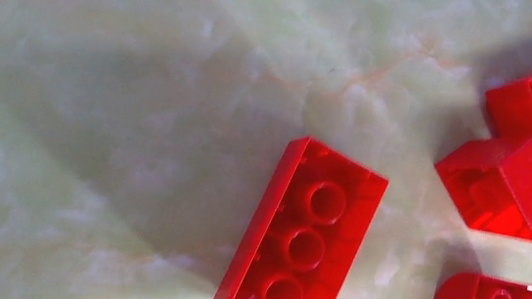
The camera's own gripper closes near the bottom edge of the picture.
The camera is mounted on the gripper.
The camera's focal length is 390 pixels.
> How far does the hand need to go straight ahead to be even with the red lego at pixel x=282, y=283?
About 0.02 metres
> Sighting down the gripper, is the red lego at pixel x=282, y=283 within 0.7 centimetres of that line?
No
